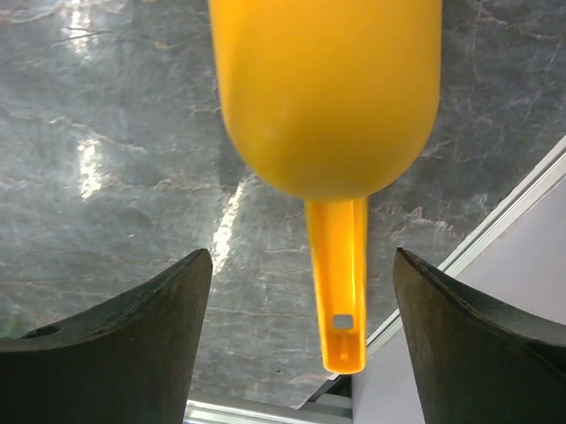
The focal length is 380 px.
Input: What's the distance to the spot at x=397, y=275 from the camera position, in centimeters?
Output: 14.3
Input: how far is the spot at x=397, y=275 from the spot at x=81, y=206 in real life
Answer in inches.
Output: 5.4
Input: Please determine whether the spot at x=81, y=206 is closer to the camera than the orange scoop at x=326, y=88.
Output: No.
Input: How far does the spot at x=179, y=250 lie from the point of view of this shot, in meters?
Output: 0.187
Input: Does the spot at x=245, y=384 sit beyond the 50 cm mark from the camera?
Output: No.
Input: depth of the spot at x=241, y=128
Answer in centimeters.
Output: 9.6
